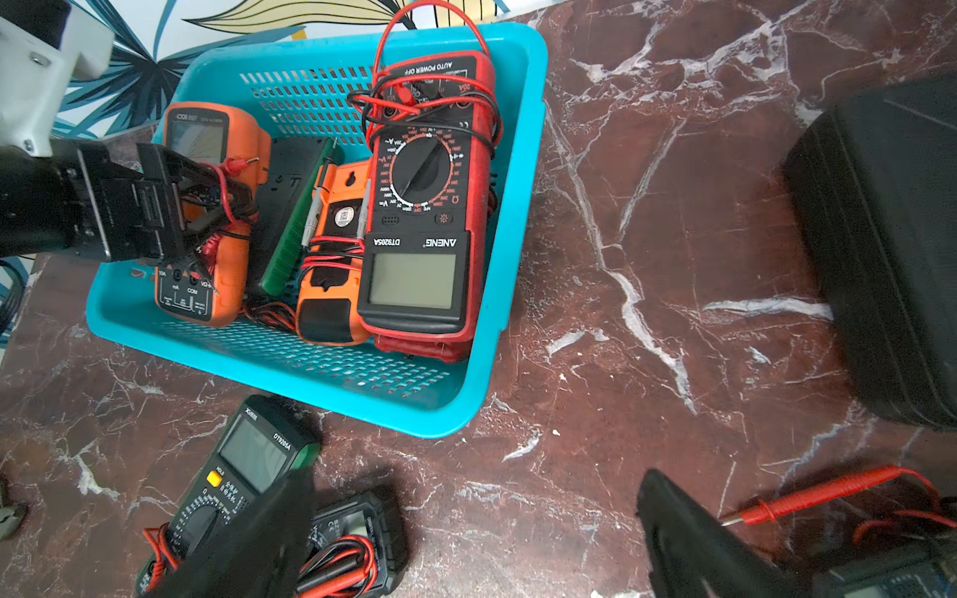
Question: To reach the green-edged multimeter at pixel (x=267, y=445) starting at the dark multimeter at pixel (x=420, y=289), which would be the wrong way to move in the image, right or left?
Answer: Right.

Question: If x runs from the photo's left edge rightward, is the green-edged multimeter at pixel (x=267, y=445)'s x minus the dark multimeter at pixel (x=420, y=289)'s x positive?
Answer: No.

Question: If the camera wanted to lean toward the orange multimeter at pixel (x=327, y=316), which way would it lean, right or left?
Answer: Left.

